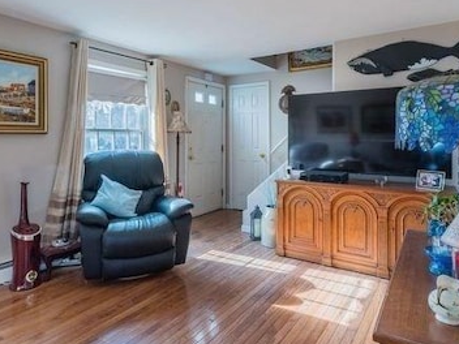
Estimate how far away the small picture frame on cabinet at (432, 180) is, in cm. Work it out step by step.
Endpoints: (415, 180), (445, 180)
Physical size ≈ 25.0 cm
Size in pixels = 445 - 415 = 30 px
Focal length ≈ 370 px
Distance = focal length · physical size / size in pixels = 370 · 25.0 / 30 = 308.3 cm
